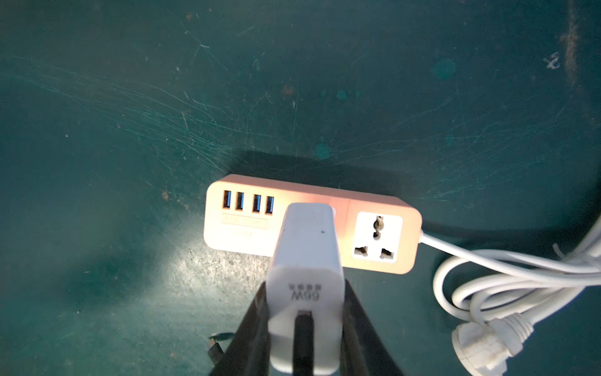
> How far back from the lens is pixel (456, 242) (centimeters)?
Close to 18.8 cm.
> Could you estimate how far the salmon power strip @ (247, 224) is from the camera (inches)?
Around 6.2 in.
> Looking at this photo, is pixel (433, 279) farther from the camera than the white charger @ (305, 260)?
Yes
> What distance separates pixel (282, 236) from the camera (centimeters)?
Roughly 9.2 cm.
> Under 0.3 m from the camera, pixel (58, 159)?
Yes
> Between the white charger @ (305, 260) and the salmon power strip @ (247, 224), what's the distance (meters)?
Estimated: 0.092 m.
